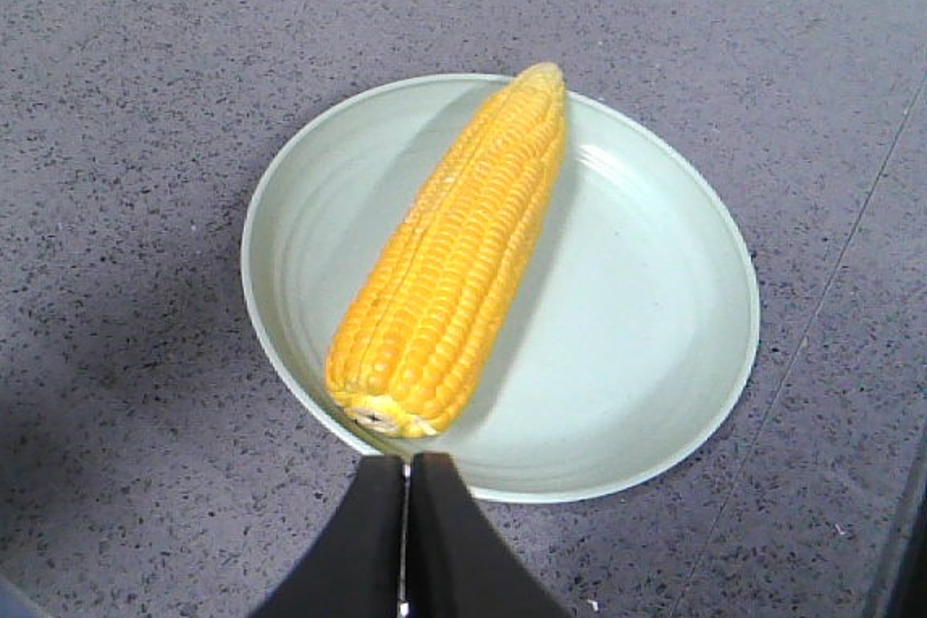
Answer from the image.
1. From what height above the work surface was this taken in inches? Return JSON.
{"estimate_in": 10.6}
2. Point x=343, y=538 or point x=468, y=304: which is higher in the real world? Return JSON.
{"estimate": "point x=343, y=538"}
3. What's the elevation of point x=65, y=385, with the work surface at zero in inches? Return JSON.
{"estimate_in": 0.0}
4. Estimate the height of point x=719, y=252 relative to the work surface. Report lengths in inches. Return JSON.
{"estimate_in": 0.8}
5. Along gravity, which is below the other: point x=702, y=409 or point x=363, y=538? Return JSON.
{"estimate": "point x=702, y=409"}
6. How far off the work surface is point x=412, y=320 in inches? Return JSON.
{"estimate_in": 1.8}
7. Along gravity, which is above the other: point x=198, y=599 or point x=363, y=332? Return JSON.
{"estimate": "point x=363, y=332"}
